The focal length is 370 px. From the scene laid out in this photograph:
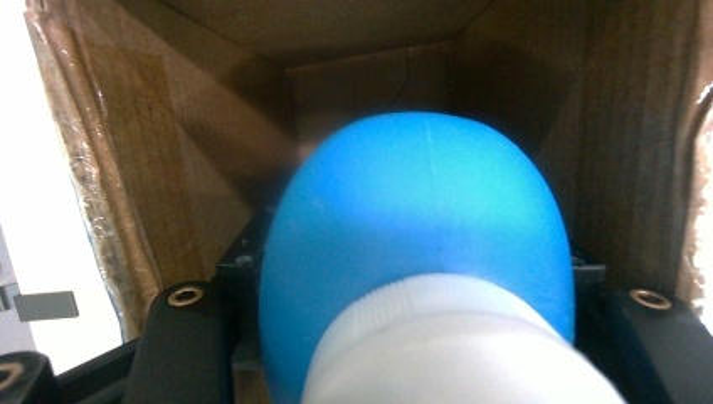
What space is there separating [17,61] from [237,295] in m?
0.270

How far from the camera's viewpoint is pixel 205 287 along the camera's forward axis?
72 millimetres

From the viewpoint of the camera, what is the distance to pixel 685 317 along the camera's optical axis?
2.48 inches

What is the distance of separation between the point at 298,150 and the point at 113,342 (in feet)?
0.694

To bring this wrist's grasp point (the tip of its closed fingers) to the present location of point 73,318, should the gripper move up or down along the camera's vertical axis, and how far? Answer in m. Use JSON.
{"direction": "down", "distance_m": 0.079}

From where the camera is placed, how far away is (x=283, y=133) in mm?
183

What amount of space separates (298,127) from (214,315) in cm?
15.2

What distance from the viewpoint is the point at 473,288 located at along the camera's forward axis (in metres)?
0.061

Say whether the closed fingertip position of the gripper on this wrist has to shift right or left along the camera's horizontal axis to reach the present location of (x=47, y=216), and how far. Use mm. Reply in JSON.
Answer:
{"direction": "left", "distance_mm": 226}

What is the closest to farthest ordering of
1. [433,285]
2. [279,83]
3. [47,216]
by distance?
[433,285] → [279,83] → [47,216]

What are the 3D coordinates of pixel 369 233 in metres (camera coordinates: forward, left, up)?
(0.066, -0.002, -0.005)

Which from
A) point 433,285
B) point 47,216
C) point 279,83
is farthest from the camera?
point 47,216

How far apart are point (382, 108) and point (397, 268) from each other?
0.503 feet

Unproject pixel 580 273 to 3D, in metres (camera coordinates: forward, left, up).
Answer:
(0.078, -0.048, -0.015)

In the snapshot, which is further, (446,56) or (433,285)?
(446,56)

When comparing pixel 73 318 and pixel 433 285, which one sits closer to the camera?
pixel 433 285

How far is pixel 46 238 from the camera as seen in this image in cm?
25.7

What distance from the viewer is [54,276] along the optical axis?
0.263m

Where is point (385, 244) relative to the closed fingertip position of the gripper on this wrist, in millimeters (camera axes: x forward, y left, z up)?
(-48, 4, 0)

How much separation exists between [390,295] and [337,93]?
0.160 m

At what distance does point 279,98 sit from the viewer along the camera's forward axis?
18.2 centimetres

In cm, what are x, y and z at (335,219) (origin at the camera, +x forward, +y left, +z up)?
(6.8, 0.4, -0.3)

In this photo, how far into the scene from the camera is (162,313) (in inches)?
2.56

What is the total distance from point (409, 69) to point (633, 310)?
0.535ft

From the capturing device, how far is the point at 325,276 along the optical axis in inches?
2.65

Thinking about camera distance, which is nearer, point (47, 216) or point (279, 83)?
point (279, 83)

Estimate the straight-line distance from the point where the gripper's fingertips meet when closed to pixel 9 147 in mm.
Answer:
281
